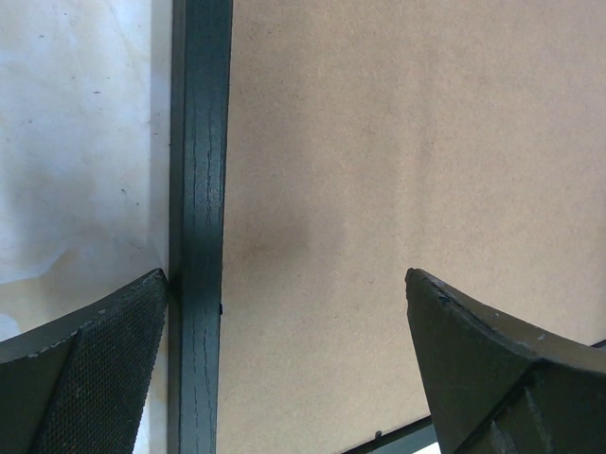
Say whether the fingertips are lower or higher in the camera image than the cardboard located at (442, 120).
Lower.
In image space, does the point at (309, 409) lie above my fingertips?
No.
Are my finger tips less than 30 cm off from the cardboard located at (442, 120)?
Yes.
